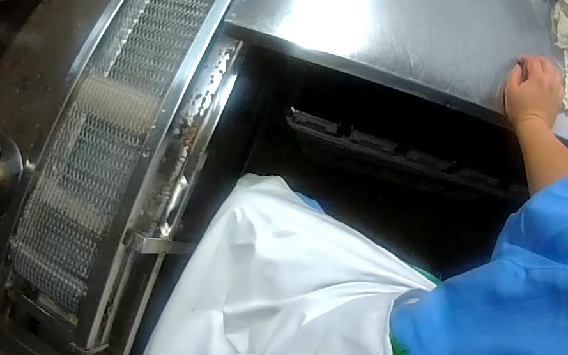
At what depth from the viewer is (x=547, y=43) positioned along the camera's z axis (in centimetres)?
53.1

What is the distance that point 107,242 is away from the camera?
1.645 ft

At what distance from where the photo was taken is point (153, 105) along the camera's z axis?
535mm

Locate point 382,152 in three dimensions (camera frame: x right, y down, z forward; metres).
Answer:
(0.178, -0.043, 0.695)

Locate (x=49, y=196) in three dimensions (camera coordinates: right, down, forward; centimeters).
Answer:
(-35.6, 4.4, 52.3)

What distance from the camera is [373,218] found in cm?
130.5

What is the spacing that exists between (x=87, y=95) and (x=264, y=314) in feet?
1.401

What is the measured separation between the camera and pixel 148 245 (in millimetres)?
542

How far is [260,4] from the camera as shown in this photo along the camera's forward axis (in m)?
0.554

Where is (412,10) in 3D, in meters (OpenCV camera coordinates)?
(0.201, -0.254, 0.546)

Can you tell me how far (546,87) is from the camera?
45.7 centimetres

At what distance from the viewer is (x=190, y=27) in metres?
0.556

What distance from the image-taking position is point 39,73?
4.893 ft

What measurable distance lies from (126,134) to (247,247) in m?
0.252

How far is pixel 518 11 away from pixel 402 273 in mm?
479
